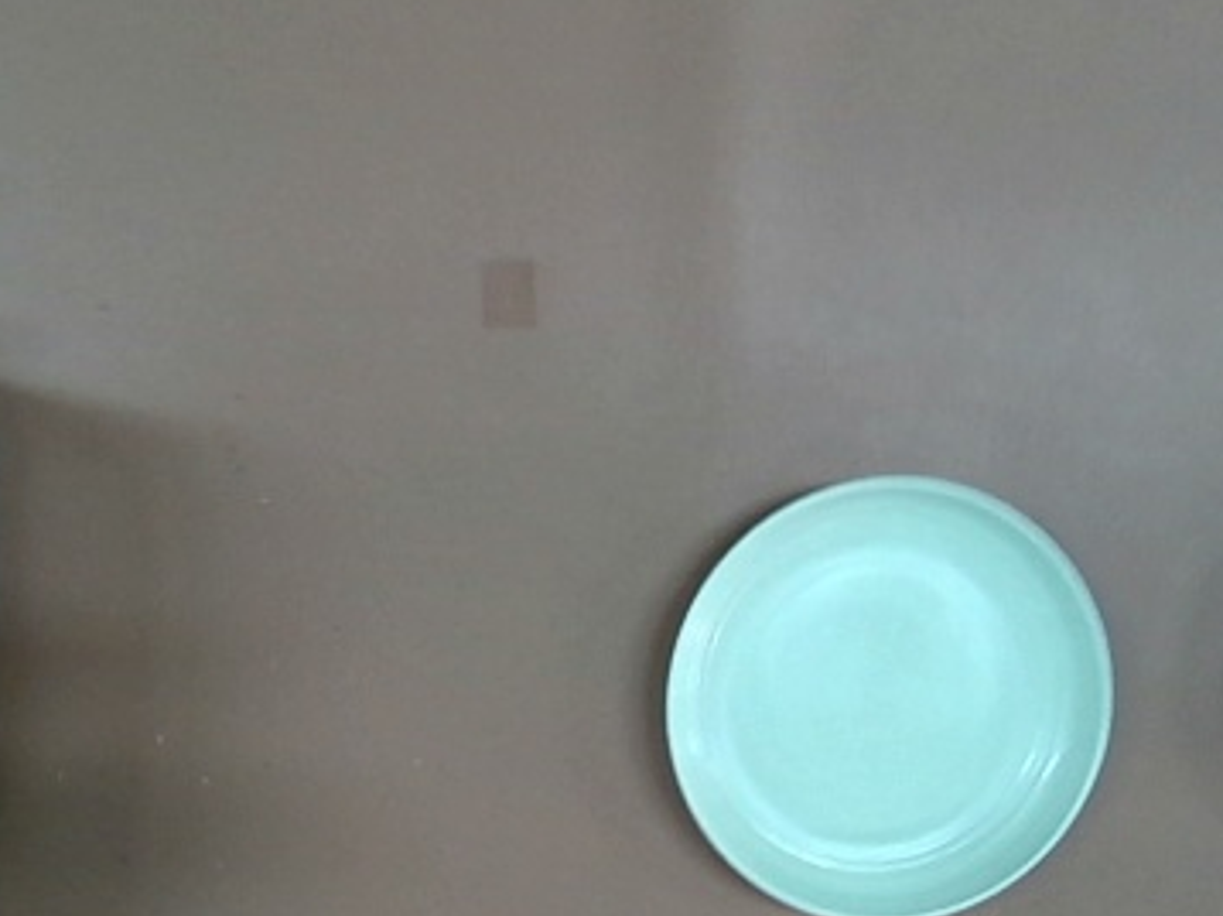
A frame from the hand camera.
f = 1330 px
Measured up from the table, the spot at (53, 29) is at 0.0 cm.
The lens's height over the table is 59.0 cm.
